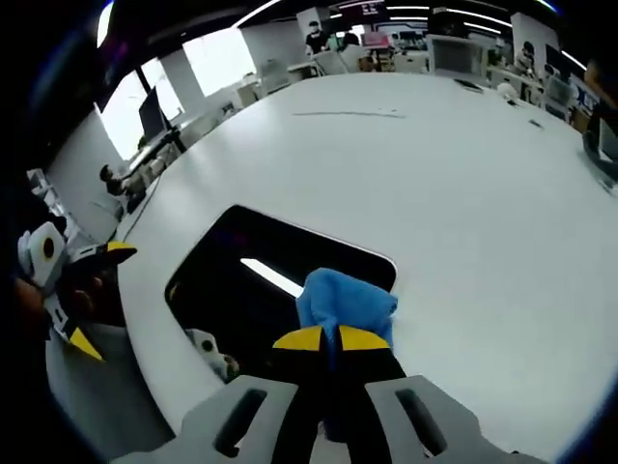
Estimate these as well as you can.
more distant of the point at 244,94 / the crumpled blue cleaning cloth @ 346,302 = The point at 244,94.
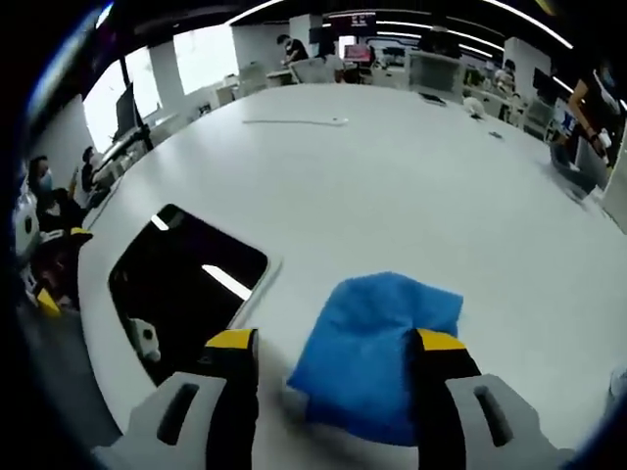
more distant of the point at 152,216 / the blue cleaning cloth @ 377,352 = The point at 152,216.
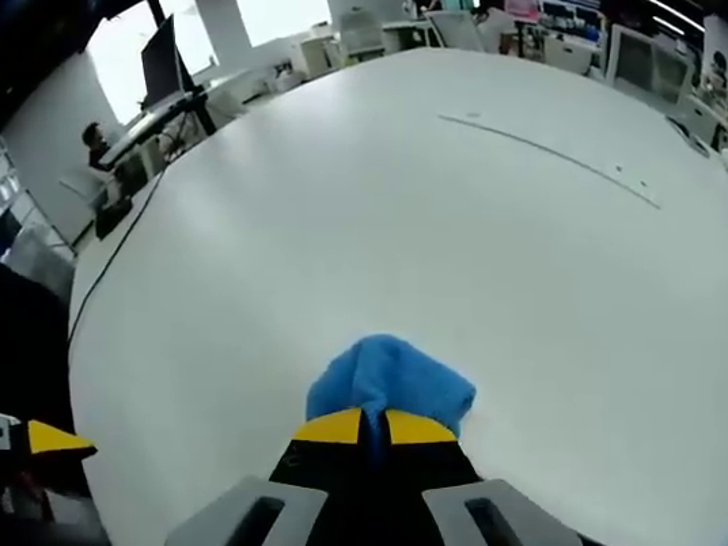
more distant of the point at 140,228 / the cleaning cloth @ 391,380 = The point at 140,228.
